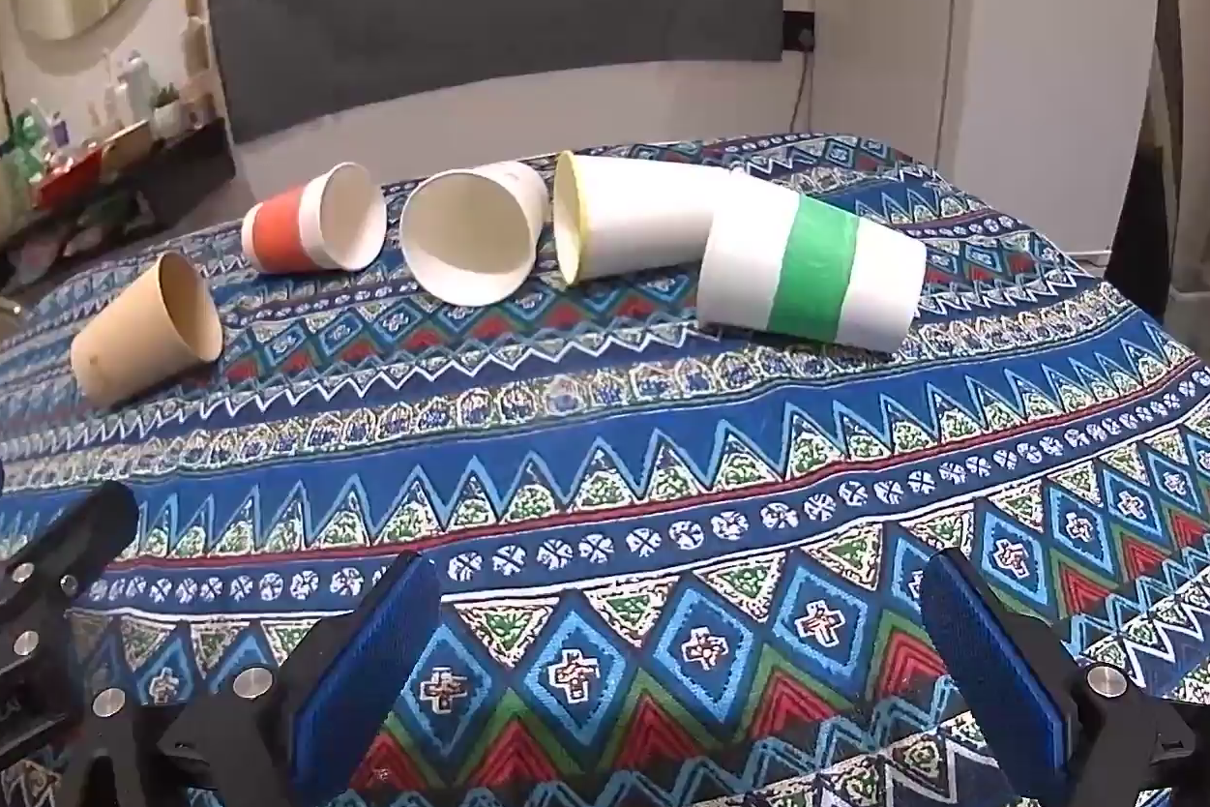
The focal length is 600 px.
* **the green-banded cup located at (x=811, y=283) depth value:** 23.4 centimeters.
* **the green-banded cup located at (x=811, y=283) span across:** 5.7 centimeters.
